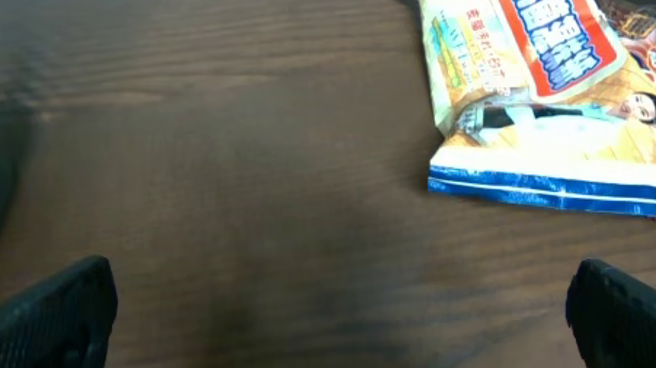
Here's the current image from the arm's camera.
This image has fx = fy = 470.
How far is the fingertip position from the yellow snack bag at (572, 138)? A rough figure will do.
~6 inches
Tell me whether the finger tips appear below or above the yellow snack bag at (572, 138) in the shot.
below
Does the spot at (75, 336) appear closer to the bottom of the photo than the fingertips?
yes
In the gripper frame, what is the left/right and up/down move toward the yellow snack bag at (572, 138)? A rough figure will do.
4 inches to the right / 1 inch down
